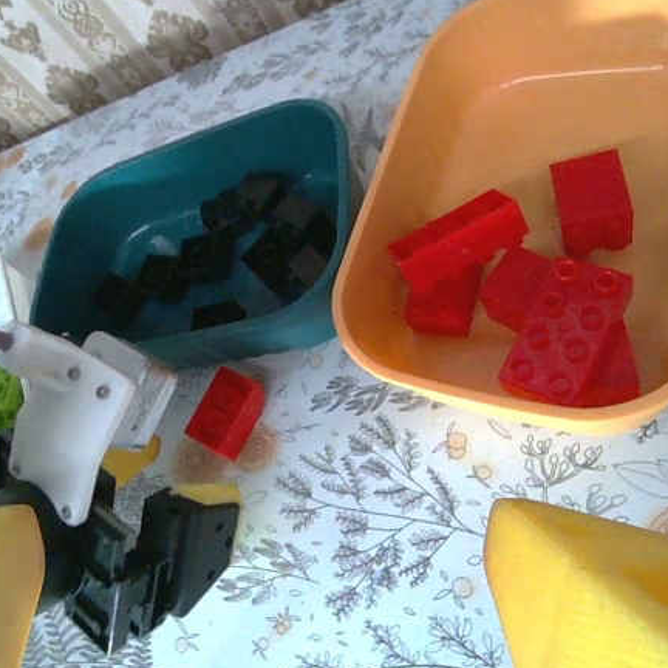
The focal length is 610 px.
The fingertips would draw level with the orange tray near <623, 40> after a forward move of 30 cm.
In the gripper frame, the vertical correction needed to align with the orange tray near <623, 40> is 6 cm up.
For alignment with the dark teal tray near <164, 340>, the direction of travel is left.
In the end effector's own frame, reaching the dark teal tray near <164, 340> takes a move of 5 cm left, 10 cm down and 24 cm forward.
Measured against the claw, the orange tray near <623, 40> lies right.
